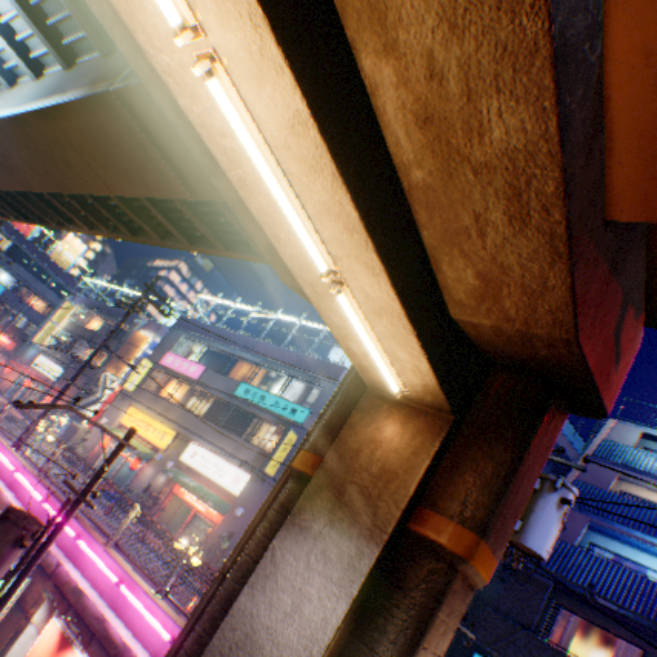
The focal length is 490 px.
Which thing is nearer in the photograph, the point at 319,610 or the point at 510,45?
the point at 510,45

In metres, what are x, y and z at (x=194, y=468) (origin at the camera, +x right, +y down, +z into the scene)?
(-7.63, 8.03, 26.85)

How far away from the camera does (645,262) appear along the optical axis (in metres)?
6.85

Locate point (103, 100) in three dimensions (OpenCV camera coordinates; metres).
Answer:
(-3.63, -3.58, 8.26)

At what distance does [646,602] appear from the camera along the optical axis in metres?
14.6

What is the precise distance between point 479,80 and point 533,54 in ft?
1.30

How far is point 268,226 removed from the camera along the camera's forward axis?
18.0 feet

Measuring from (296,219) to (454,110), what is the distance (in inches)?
65.8

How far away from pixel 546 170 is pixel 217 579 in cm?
724

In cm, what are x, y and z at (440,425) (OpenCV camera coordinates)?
(156, 140, 686)

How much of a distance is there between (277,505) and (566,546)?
549 inches

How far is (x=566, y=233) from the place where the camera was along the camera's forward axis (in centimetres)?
422

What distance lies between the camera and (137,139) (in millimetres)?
8651

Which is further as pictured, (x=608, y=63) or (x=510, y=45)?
(x=608, y=63)

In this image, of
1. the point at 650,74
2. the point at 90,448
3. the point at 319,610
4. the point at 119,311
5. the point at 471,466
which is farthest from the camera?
the point at 119,311

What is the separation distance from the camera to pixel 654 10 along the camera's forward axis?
358cm

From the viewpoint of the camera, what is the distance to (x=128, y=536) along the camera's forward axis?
858 inches

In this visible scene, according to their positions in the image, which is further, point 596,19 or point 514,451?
point 514,451

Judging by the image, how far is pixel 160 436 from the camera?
29.7 meters

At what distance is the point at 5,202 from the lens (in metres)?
23.5

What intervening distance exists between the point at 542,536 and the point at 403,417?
15.8 ft

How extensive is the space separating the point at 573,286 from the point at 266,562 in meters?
5.18

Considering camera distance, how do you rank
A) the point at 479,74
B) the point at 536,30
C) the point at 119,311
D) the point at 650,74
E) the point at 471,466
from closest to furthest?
the point at 536,30
the point at 479,74
the point at 650,74
the point at 471,466
the point at 119,311
